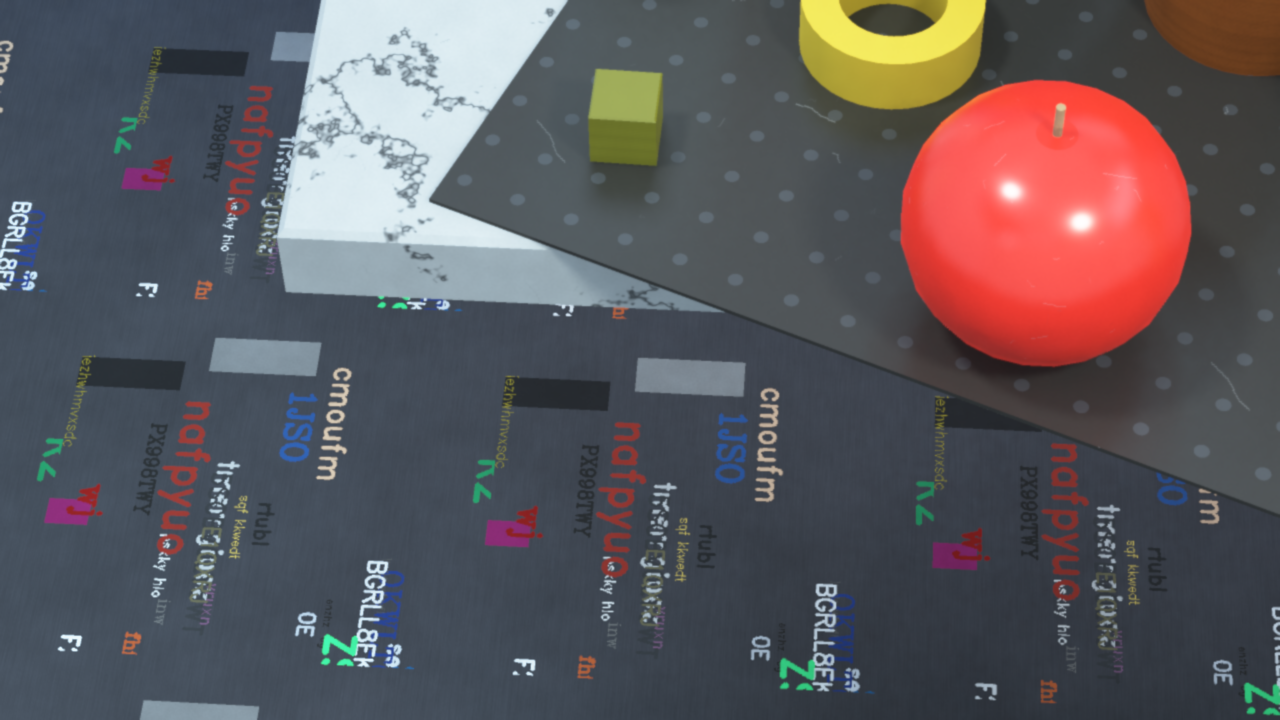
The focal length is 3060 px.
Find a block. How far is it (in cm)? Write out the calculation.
Position in the image: (626, 117)
Endpoints: (622, 162), (628, 71)
Size in pixels = √((628 - 622)² + (162 - 71)²) = 91 px
Actual size ≈ 2.6 cm
Depth = focal length × actual size / size in pixels = 3060 × 2.6 / 91 = 87.4 cm
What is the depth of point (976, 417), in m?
1.66
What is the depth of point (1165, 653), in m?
1.56
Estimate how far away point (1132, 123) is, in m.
0.80
